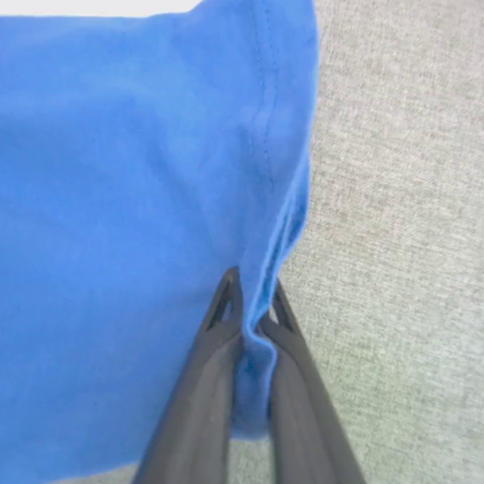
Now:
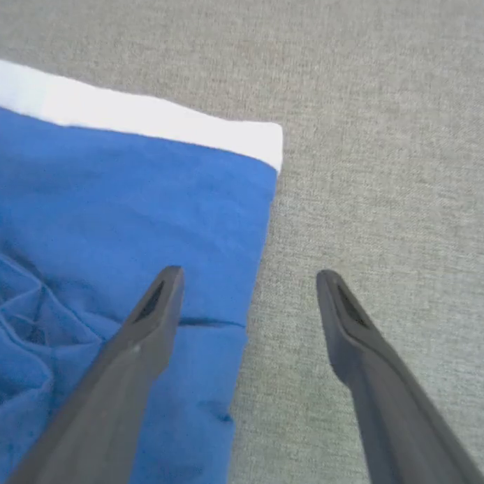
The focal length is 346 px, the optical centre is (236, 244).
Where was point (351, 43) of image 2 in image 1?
[435, 317]
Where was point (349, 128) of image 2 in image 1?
[414, 455]
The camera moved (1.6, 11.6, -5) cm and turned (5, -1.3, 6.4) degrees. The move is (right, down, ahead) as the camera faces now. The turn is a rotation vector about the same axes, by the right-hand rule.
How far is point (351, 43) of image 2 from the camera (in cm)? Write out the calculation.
Same point in image 1: (435, 317)
Lens distortion: small
Corrected for the turn = (435, 317) rotated by (-5, 1.3, -6.4) degrees = (459, 326)
Disparity in y = 326 − 43 = 283 px
Pixels from centre = 326 − 244 = 82 px
Depth = (focal length × move down − pixels from centre × move ahead) ÷ disparity = (346 × 11.6 − 82 × (-5)) ÷ 283 = (4013.6 − (-410)) ÷ 283 = 4423.6 ÷ 283 = 15.6 cm
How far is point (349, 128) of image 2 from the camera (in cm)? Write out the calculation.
Same point in image 1: (414, 455)
Lens distortion: small
Corrected for the turn = (414, 455) rotated by (-5, 1.3, -6.4) degrees = (461, 478)
Disparity in y = 478 − 128 = 350 px
Pixels from centre = 478 − 244 = 234 px
Depth = (focal length × move down − pixels from centre × move ahead) ÷ disparity = (346 × 11.6 − 234 × (-5)) ÷ 350 = (4013.6 − (-1170)) ÷ 350 = 5183.6 ÷ 350 = 14.8 cm
